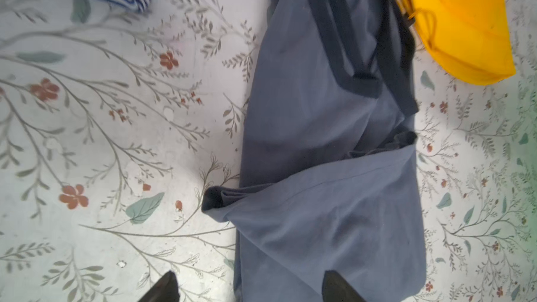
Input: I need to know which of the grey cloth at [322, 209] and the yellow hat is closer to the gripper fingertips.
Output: the grey cloth
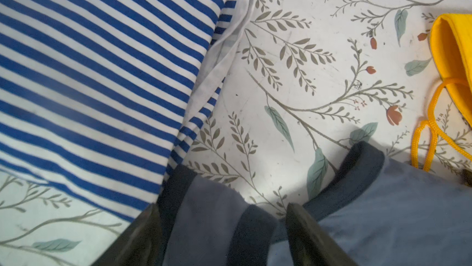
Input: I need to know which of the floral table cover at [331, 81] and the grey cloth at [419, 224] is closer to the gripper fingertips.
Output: the floral table cover
